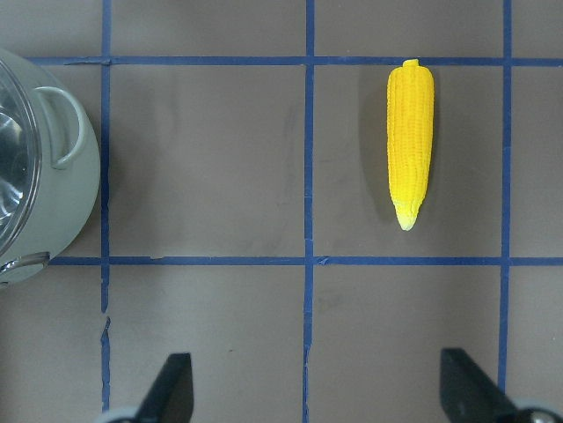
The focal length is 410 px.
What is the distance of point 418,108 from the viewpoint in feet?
1.450

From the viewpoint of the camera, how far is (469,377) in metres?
0.124

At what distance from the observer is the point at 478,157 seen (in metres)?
0.487

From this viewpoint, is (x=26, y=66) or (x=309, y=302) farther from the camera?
(x=309, y=302)

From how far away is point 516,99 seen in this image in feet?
1.591

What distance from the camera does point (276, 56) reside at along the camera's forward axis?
482 mm

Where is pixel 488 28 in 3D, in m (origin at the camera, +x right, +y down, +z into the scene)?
(0.244, -0.218, 0.482)

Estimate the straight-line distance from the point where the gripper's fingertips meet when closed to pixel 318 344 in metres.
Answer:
0.349

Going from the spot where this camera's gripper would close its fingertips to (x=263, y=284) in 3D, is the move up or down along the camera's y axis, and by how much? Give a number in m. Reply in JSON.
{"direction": "down", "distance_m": 0.028}

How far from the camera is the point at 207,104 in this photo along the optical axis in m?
0.483

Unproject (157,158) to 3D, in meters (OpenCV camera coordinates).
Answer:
(-0.148, -0.065, 0.485)

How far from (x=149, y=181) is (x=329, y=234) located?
223 mm

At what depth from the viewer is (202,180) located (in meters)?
0.486

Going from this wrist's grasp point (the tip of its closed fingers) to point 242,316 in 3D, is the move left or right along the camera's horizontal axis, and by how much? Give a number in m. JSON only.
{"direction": "left", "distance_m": 0.061}

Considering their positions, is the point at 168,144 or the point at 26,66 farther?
the point at 168,144

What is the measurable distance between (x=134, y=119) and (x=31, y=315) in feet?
0.873

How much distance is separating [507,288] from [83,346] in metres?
0.517

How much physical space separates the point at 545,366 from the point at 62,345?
58.8 centimetres

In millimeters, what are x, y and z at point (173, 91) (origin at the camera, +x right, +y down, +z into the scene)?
(-129, -144, 483)

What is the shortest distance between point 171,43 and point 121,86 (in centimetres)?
7.7

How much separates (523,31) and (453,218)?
0.775ft

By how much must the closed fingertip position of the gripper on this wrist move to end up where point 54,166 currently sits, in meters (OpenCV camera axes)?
(-0.215, -0.100, 0.203)

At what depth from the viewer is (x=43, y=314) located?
1.609 feet

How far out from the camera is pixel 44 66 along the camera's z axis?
0.481 metres

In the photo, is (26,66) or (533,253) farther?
(533,253)
